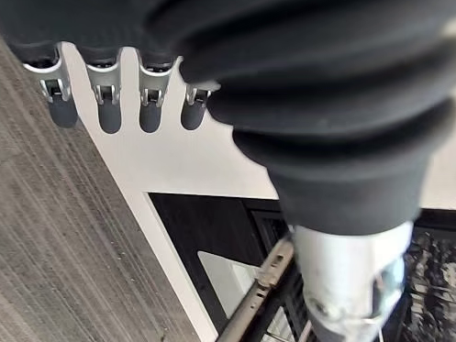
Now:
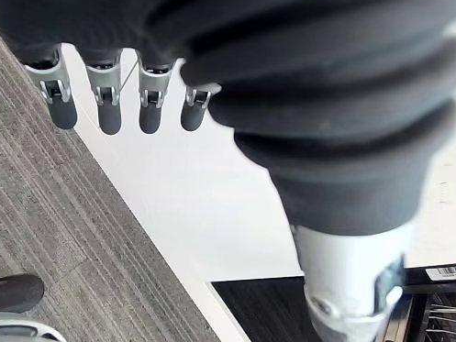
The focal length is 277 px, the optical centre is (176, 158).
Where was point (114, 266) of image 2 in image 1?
[52, 165]
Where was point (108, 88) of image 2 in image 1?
on the gripper
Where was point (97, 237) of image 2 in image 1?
[35, 132]
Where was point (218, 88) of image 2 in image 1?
on the gripper
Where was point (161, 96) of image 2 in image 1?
on the gripper
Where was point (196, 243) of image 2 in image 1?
[141, 155]
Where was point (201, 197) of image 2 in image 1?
hidden
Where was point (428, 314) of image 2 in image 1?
hidden
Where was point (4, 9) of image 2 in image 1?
on the gripper
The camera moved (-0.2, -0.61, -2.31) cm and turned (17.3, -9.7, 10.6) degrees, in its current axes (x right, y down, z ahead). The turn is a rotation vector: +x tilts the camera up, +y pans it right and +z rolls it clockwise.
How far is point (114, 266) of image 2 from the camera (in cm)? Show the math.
Same point in image 1: (52, 165)
Lens distortion: small
With the camera's turn undone = (52, 165) rotated by (-17.3, 9.7, -10.6) degrees = (110, 268)
Disparity in x = 110 - 114 = -4 px, too small to triangulate
Depth by eye ~ 63.3 cm
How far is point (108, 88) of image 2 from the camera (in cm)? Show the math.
Same point in image 1: it moves with the camera, so can't triangulate
Depth by eye ~ 14.8 cm
